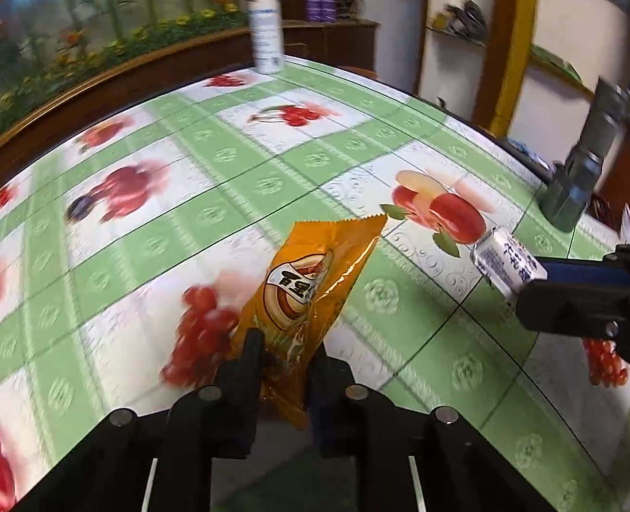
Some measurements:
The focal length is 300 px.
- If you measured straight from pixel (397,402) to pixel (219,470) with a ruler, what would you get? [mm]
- approximately 98 mm
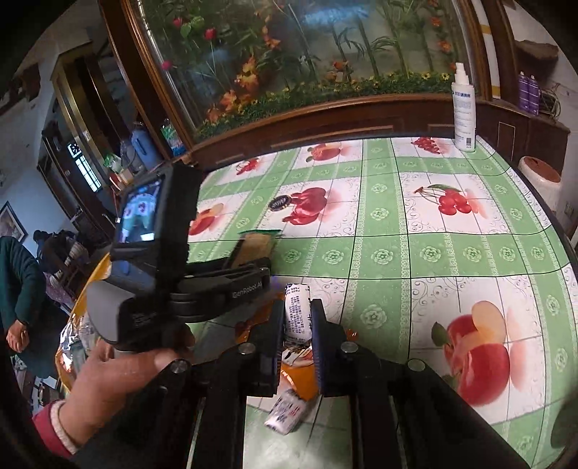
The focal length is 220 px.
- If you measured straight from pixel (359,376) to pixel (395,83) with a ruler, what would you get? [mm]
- approximately 1221 mm
